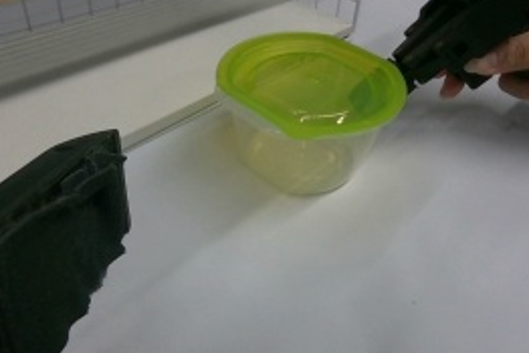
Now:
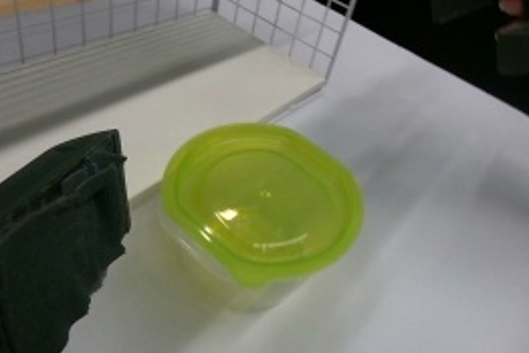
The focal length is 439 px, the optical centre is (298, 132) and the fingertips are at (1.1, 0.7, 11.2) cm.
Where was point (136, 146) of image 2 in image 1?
[169, 79]
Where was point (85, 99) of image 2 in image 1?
[118, 46]
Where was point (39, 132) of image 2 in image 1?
[75, 72]
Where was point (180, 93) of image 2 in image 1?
[209, 39]
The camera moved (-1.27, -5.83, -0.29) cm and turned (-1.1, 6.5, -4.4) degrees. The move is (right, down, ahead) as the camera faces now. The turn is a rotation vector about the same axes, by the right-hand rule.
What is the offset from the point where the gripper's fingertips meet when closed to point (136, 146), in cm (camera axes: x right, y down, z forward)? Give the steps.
In image 1: (169, 79)
Lens distortion: small
Without the rotation = (169, 79) rotated by (1.1, -6.5, 4.4) degrees = (117, 56)
Parallax in y = 56 − 146 = -90 px
Pixels from centre = 56 − 132 = -76 px
Depth = (focal length × move down − pixels from centre × move ahead) / parallax = (439 × (-5.83) − (-76) × (-0.29)) / (-90) = (-2559.37 − 22.04) / (-90) = -2581.41 / (-90) = 28.7 cm
Right of the camera = (x − centre x) × depth / focal length = (136 − 298) × 28.7 / 439 = -10.6 cm
Down from the camera = (y − centre y) × depth / focal length = (146 − 132) × 28.7 / 439 = 0.9 cm
Offset = (right, down, depth) − fingertips = (-10.6, 0.9, 28.7) − (1.1, 0.7, 11.2) = (-11.7, 0.2, 17.5) cm
Would closing now pinch that exact spot? no
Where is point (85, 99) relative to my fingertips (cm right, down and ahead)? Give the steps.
In image 1: (118, 46)
Lens distortion: small
Without the rotation = (118, 46) rotated by (1.1, -6.5, 4.4) degrees = (64, 16)
Parallax in y = 16 − 99 = -83 px
Pixels from centre = 16 − 132 = -116 px
Depth = (focal length × move down − pixels from centre × move ahead) / parallax = (439 × (-5.83) − (-116) × (-0.29)) / (-83) = (-2559.37 − 33.64) / (-83) = -2593.01 / (-83) = 31.2 cm
Right of the camera ≈ -15.3 cm
Down from the camera ≈ -2.3 cm
Offset = (right, down, depth) − fingertips = (-15.3, -2.3, 31.2) − (1.1, 0.7, 11.2) = (-16.4, -3.0, 20.0) cm
Would closing now pinch that exact spot? no
